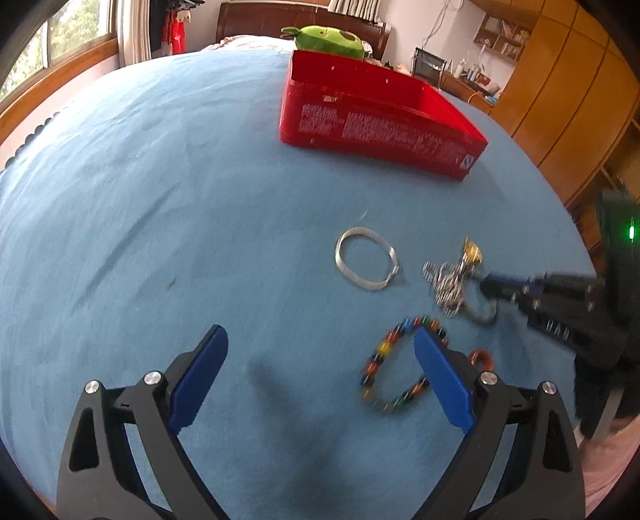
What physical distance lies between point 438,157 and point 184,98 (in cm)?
36.2

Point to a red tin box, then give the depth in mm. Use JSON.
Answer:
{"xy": [380, 128], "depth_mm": 218}

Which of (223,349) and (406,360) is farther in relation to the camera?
(406,360)

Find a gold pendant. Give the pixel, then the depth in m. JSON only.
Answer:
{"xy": [472, 249], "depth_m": 0.206}

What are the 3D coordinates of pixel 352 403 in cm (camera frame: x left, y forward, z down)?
(-1.8, 12.5, 8.1)

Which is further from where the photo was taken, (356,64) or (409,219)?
(356,64)

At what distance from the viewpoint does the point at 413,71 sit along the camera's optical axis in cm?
181.9

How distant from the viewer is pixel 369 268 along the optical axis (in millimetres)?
174

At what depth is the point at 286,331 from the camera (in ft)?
0.457

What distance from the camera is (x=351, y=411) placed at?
0.401ft

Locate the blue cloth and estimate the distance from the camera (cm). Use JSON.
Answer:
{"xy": [159, 199], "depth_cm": 16.4}

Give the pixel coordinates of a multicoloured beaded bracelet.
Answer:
[380,352]

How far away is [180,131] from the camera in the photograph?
21.5 cm

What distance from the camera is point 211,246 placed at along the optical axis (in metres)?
0.155

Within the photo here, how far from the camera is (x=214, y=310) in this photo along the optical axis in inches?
5.32

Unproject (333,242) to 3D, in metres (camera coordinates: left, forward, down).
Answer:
(-0.009, 0.179, -0.015)

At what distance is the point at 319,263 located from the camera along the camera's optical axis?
0.168 m

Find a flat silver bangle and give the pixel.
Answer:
(368,285)

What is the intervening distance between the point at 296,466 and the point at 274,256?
13.3cm

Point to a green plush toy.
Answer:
(328, 38)

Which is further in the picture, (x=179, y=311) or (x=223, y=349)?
(x=179, y=311)

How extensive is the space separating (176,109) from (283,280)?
0.291 meters

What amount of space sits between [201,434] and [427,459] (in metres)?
0.138
